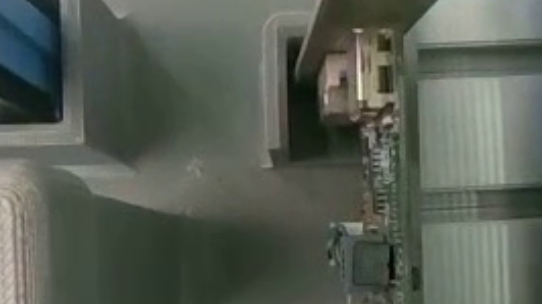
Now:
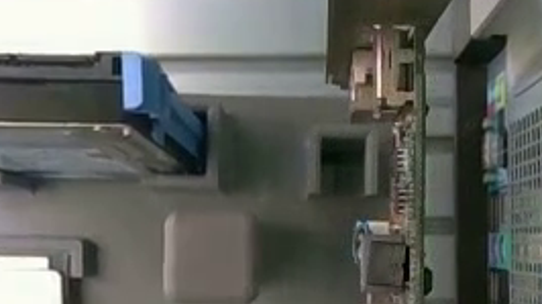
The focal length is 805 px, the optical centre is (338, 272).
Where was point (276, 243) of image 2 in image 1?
[225, 248]
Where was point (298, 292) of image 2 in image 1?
out of view
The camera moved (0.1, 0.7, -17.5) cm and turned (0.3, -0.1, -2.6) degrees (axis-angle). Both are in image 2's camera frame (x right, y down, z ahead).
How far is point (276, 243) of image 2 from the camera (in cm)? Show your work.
In image 1: (225, 248)
Lens distortion: small
Corrected for the turn = (225, 248) rotated by (-0.3, 0.1, 2.6) degrees = (228, 247)
Parallax in x = 228 - 276 = -48 px
Pixels from centre = 228 - 338 = -110 px
Depth = (focal length * move right - pixels from centre * move ahead) / parallax = (805 * 0.1 - (-110) * (-17.5)) / (-48) = (80.5 - 1925) / (-48) = -1844.5 / (-48) = 38.4 cm
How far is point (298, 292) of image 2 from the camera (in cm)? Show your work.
In image 1: out of view, so can't triangulate
Depth ~ 39.2 cm
